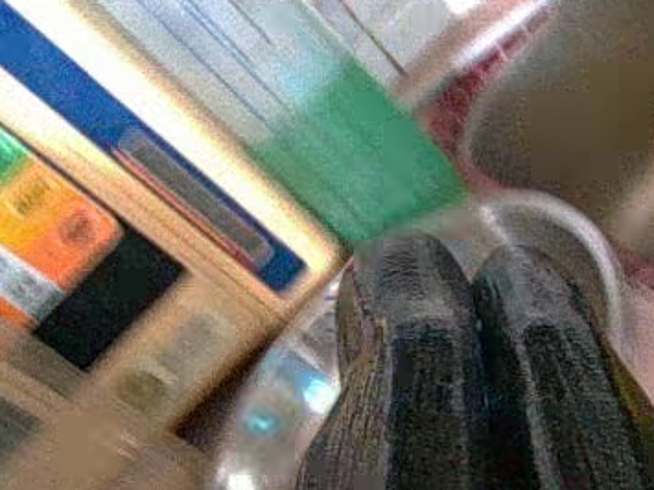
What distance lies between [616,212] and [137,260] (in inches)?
11.06

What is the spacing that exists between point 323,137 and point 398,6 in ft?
0.715

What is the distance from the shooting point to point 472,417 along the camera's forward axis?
63 mm

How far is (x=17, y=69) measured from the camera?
27.3 centimetres

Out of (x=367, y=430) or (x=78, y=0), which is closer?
(x=367, y=430)

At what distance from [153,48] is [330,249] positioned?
11.0 cm

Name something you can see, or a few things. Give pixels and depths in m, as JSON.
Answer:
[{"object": "bowl", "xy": [251, 485], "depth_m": 0.257}]

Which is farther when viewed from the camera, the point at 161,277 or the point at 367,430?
the point at 161,277

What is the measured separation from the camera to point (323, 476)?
0.066 metres

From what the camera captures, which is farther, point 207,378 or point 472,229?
point 207,378

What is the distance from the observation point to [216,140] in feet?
0.991

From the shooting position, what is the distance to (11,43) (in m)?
0.270

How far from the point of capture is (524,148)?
42.4cm

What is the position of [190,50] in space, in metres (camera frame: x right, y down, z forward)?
(-0.050, -0.073, 0.284)

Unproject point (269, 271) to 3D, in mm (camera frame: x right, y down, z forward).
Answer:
(-24, 12, 322)

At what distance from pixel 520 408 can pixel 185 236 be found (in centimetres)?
25.2

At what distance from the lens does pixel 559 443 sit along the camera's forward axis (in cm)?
6.2

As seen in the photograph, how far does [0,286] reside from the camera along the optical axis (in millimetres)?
296
